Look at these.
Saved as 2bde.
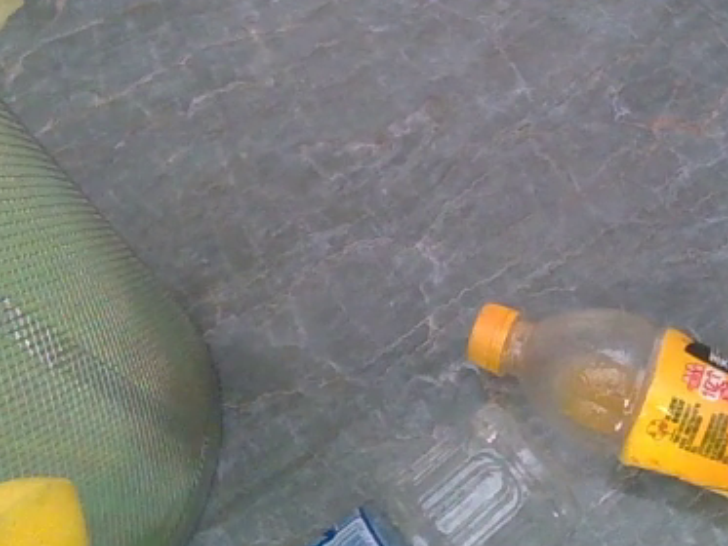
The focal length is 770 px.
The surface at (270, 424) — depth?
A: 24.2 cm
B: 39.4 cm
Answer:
B
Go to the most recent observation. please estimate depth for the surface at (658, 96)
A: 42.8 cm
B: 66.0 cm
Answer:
A
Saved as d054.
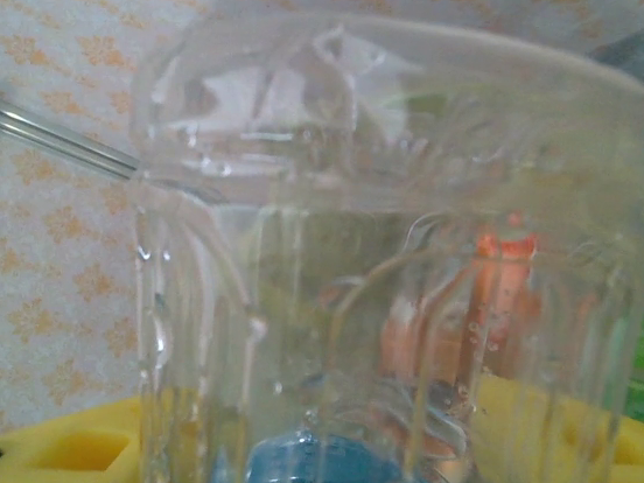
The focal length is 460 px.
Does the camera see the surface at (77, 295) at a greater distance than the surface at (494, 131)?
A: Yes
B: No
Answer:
A
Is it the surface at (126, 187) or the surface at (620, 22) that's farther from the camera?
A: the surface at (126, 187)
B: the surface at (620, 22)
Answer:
A
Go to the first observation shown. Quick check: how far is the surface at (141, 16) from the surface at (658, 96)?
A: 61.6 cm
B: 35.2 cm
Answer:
B
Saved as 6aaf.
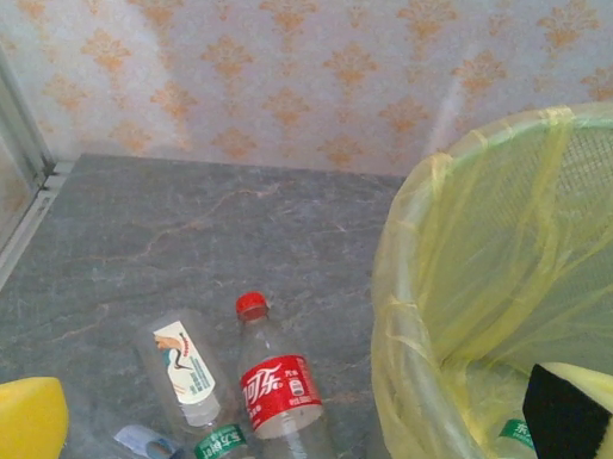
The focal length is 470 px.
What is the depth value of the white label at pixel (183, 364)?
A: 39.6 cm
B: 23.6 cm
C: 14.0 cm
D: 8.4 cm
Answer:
A
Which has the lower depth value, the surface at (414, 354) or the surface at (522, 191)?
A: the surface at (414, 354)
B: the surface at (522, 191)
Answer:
A
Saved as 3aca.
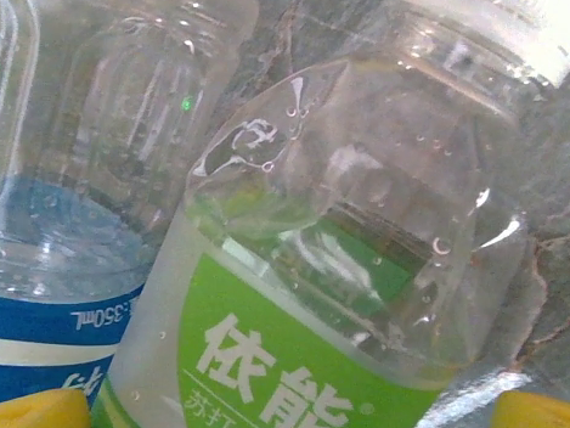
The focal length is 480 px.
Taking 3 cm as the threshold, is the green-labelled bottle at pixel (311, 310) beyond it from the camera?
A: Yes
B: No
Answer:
A
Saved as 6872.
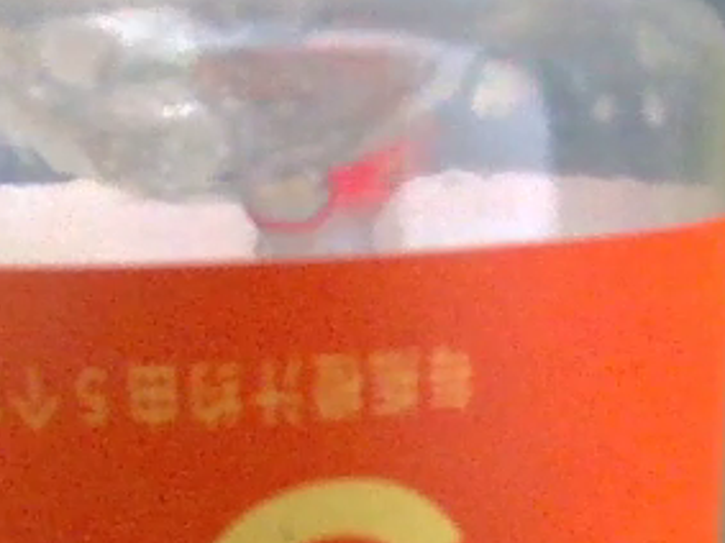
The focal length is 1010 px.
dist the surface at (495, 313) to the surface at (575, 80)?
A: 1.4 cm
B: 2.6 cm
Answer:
A
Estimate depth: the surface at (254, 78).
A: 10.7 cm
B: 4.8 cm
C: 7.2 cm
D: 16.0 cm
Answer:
B
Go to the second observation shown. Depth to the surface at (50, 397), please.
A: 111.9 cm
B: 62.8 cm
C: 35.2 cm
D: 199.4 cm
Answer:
B
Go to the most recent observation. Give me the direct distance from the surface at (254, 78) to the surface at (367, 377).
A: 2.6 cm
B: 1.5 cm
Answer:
B
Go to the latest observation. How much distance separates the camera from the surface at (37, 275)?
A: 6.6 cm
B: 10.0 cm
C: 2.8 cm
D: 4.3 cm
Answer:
D
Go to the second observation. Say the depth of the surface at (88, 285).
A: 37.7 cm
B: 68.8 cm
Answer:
B
